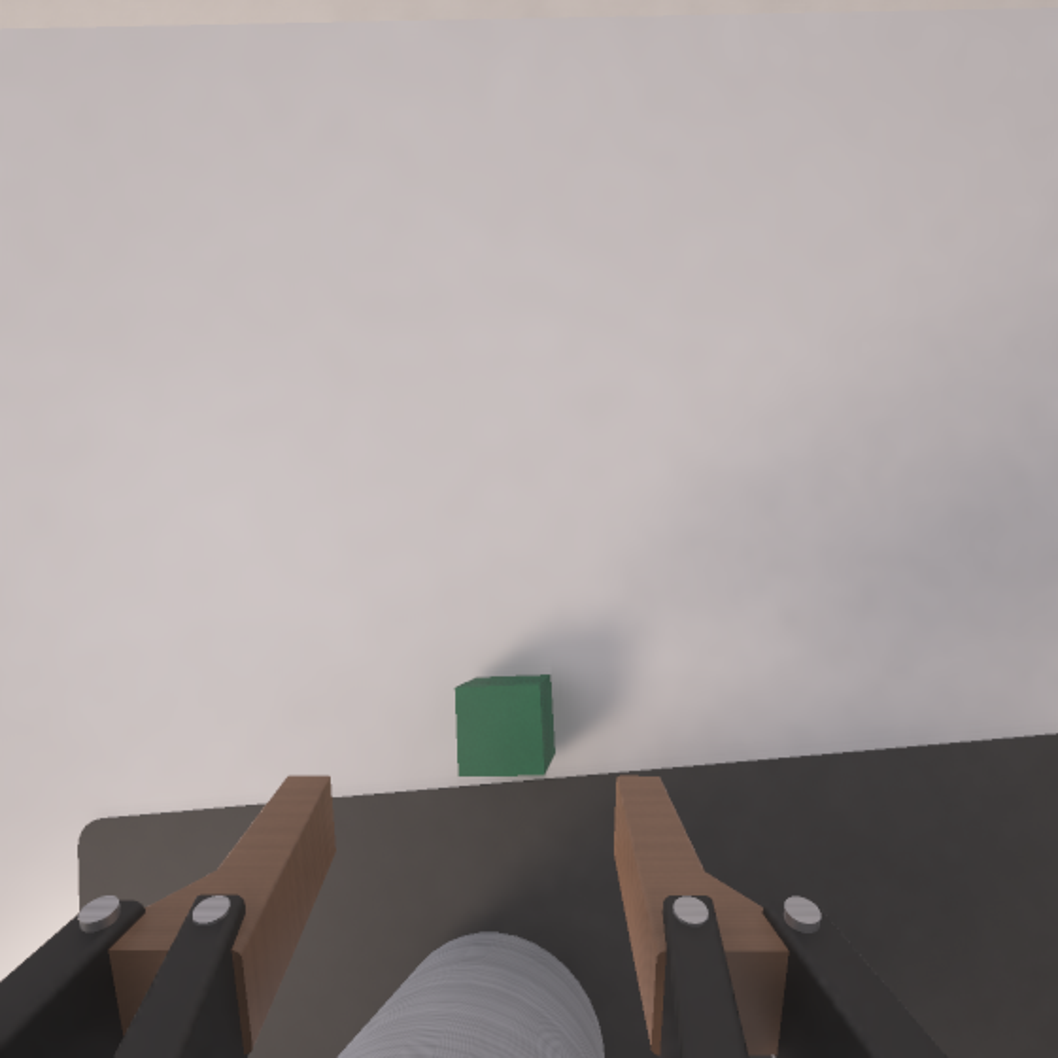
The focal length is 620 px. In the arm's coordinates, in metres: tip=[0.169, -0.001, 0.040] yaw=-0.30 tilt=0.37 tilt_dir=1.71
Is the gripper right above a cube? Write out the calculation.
Cube: pixel (505, 726)
Spot straight below the gripper: (515, 760)
Gap right in the picture ≈ -0.003 m
Gap up in the picture ≈ 0.009 m
Picture right, in the arm's axes = (cos(yaw), sin(yaw)) = (cos(-0.30), sin(-0.30)) = (0.955, -0.296)
Picture up, in the arm's axes = (-sin(yaw), cos(yaw)) = (0.296, 0.955)
Move = gap right · picture right + gap up · picture up = -0.003 · (0.955, -0.296) + 0.009 · (0.296, 0.955) = (0.000, 0.009) m
New position = tip + move = (0.169, -0.001) + (0.000, 0.009) = (0.169, 0.008) m
Length of the move = √(0.000² + 0.009²) = 0.009 m
Lined up (within 0.02 m)? 0.009 < 0.02, so yes
